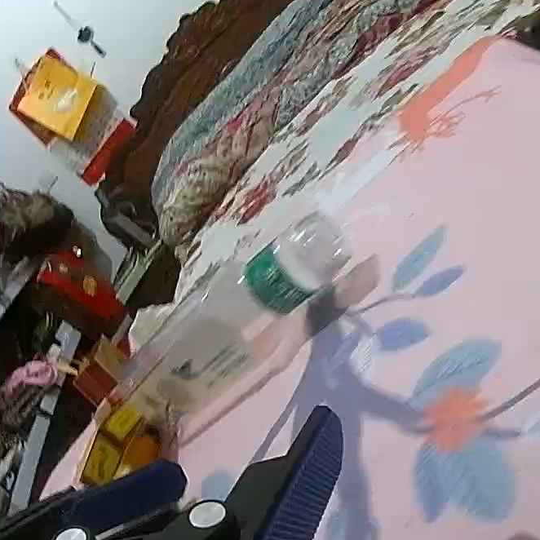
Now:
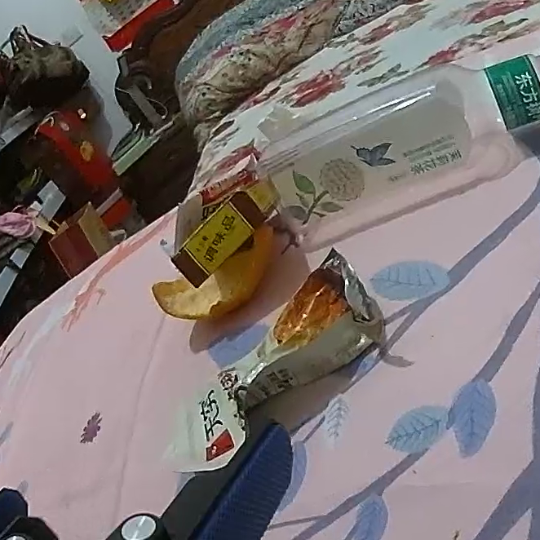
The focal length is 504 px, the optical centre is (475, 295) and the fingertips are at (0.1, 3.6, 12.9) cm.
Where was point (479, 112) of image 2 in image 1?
[244, 318]
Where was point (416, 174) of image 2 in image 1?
[223, 378]
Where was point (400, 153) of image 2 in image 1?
[202, 366]
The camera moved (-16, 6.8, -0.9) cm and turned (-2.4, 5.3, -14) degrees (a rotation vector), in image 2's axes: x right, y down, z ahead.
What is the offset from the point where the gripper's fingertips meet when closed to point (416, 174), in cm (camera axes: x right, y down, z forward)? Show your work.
Match in image 1: (223, 378)
Lens distortion: too large to triangulate
Depth ≈ 28.4 cm
Right of the camera ≈ -3.4 cm
Down from the camera ≈ -7.0 cm
From the fingertips = (right, down, depth) - fingertips = (-3.4, -7.0, 28.4) - (0.1, 3.6, 12.9) = (-3.5, -10.6, 15.5) cm
Would closing now pinch that exact spot? no
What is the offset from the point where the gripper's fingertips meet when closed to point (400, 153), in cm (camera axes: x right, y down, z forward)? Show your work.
Match in image 1: (202, 366)
Lens distortion: too large to triangulate
Depth ≈ 27.6 cm
Right of the camera ≈ -4.2 cm
Down from the camera ≈ -8.0 cm
From the fingertips = (right, down, depth) - fingertips = (-4.2, -8.0, 27.6) - (0.1, 3.6, 12.9) = (-4.3, -11.6, 14.7) cm
Would closing now pinch that exact spot? no
